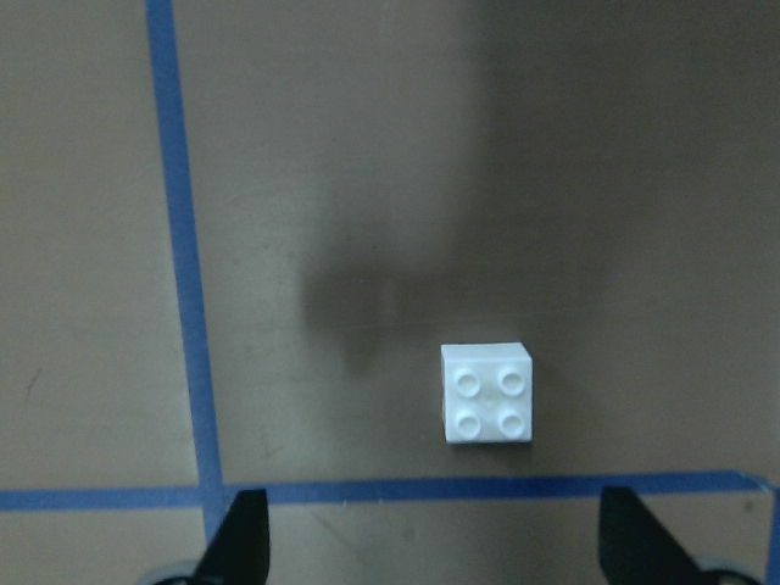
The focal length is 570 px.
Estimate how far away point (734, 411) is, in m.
0.227
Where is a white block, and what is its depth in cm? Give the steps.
Position in the image: (485, 377)
Endpoints: (486, 344), (486, 441)
Apparent size = 441 - 344 = 97 px
True size ≈ 3.6 cm
Depth = focal length * true size / apparent size = 570 * 3.6 / 97 = 21.2 cm
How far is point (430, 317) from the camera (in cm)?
21.9
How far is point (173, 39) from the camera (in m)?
0.194
